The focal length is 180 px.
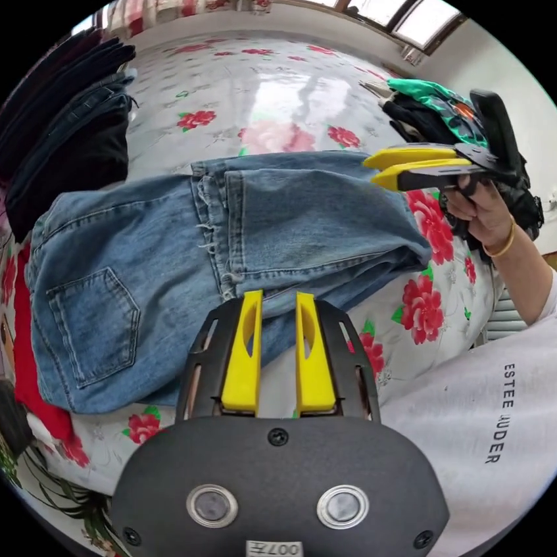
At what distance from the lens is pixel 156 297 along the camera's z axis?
18.0 centimetres

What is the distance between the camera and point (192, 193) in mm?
223

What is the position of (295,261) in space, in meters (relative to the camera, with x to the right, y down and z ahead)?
(0.020, -0.020, 0.219)

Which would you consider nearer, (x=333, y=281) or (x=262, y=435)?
(x=262, y=435)

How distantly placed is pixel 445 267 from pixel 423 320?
0.15 meters

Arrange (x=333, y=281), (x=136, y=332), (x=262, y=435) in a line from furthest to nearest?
(x=333, y=281) → (x=136, y=332) → (x=262, y=435)

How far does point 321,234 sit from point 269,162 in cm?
12.6

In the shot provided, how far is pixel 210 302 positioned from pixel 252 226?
10.4 centimetres

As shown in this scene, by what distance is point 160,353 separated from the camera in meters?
0.17

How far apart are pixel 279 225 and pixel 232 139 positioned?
20.5 centimetres

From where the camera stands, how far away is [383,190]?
0.21 metres

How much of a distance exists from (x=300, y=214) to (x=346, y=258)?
0.268ft

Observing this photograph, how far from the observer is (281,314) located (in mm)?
207

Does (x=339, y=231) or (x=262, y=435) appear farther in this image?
(x=339, y=231)

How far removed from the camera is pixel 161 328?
0.584 ft

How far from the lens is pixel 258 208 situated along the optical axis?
0.708 feet

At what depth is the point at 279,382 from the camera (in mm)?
213

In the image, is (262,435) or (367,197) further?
(367,197)

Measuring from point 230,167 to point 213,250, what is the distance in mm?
113

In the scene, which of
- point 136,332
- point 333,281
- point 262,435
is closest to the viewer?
point 262,435

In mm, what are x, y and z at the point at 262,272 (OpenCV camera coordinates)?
(-19, -7, 210)

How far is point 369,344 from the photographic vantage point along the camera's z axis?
9.74 inches

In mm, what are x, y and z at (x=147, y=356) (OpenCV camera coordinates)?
(-153, 87, 171)
